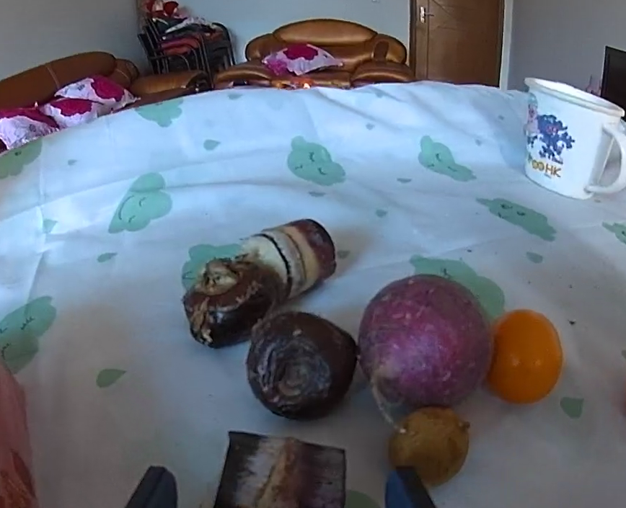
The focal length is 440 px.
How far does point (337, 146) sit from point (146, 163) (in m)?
0.164

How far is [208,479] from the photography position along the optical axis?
0.433ft

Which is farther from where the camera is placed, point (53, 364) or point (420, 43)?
point (420, 43)

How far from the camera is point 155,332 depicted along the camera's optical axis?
0.199 m

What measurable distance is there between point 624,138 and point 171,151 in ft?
1.266

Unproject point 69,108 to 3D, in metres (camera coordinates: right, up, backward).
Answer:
(-1.383, 0.950, -2.246)

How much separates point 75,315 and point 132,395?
0.075 metres

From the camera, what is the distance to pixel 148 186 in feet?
1.081

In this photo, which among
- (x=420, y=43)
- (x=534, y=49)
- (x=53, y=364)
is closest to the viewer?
(x=53, y=364)

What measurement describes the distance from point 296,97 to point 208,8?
423.6cm

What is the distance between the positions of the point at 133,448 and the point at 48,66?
3.287 metres

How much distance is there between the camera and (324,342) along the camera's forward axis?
0.152m

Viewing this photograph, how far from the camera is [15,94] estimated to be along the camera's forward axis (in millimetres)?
2185

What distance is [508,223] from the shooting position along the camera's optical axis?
29.6cm

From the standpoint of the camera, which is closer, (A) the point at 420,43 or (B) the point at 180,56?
(B) the point at 180,56

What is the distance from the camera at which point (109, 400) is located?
162 mm

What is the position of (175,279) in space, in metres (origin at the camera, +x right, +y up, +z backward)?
(-0.076, -0.012, -0.237)

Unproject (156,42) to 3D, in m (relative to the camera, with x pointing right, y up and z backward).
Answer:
(-1.342, 2.026, -3.548)

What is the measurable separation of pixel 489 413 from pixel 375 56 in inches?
148.11

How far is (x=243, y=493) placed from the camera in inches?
3.76

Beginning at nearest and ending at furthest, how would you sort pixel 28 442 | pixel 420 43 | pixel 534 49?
1. pixel 28 442
2. pixel 534 49
3. pixel 420 43

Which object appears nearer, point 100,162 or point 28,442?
point 28,442

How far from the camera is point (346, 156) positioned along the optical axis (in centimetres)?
38.7
